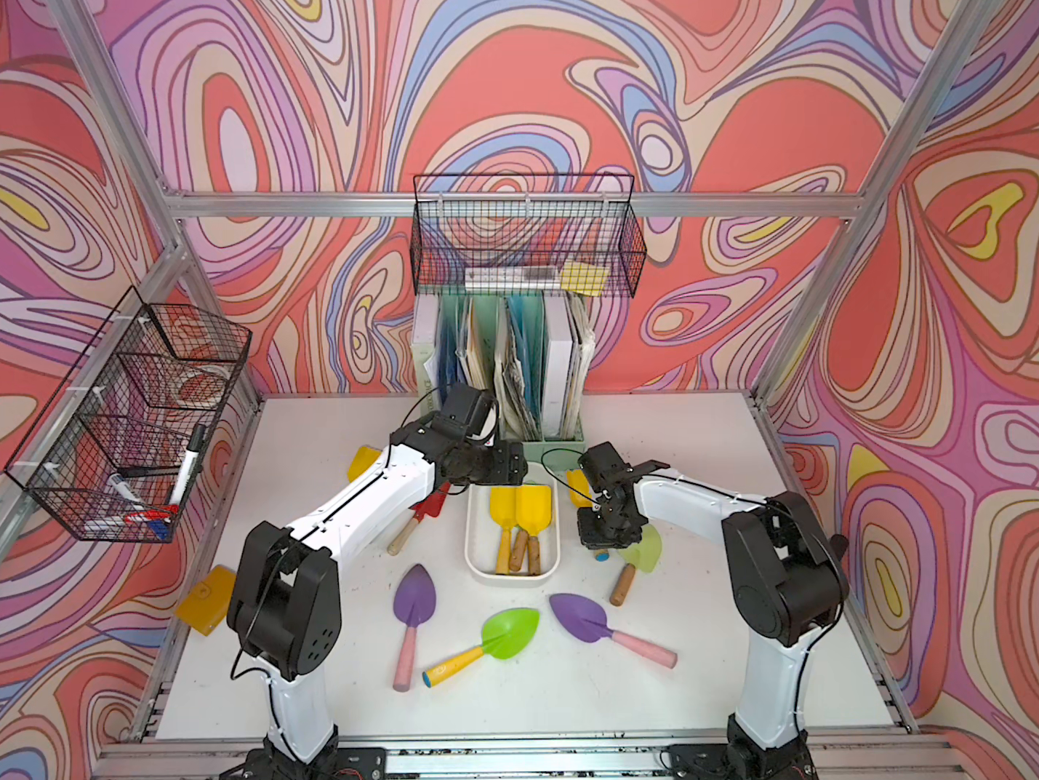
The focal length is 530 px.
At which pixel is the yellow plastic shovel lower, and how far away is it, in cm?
(579, 492), 82.7 cm
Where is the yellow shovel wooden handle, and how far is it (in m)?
(534, 551), 0.958 m
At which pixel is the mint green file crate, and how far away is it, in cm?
(523, 346), 98.1 cm
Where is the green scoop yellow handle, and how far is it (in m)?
(507, 632), 0.881 m
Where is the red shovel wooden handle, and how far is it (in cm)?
(433, 506), 103.1 cm
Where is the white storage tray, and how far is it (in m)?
(480, 532), 1.001 m
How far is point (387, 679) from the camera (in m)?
0.827
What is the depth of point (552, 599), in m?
0.911
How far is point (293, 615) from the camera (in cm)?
47.7
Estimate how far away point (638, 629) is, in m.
0.884
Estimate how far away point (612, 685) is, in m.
0.836
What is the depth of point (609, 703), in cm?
81.6
